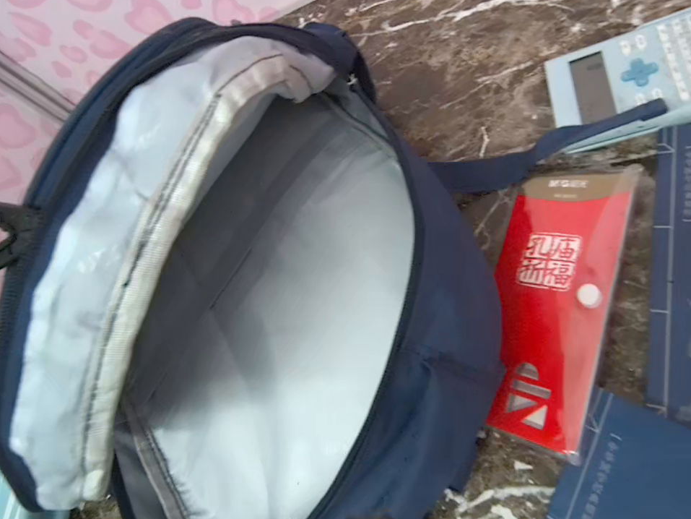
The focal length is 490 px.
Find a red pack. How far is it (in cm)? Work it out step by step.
Location: (568, 224)
Opposite edges: (521, 437), (578, 173)
Span in the image = sqrt((578 - 521)**2 + (437 - 173)**2) = 270 px
Actual span ~ 16.9 cm
Depth = focal length * actual span / span in the image = 490 * 16.9 / 270 = 30.7 cm
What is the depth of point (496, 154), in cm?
38.5
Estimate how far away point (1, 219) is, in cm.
22.0
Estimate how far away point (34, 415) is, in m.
0.22
